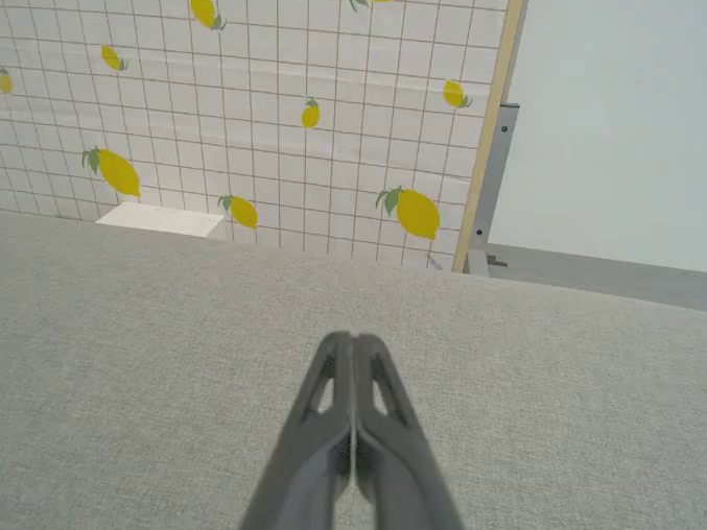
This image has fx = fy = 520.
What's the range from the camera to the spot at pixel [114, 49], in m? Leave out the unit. 0.895
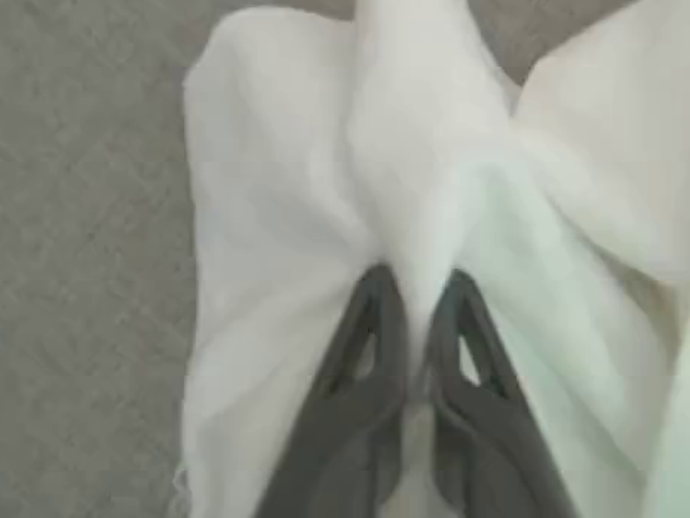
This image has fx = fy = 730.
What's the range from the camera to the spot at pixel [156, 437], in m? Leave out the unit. 0.132
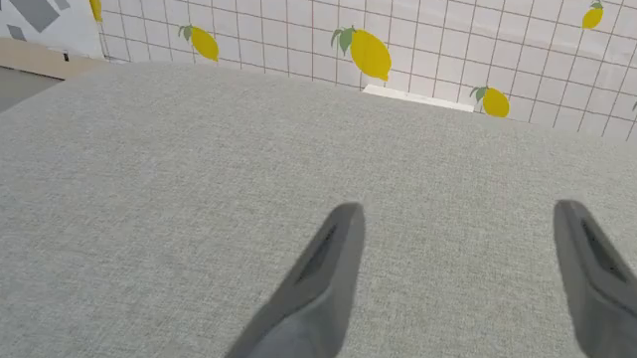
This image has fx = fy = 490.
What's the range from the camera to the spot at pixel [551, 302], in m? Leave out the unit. 0.224
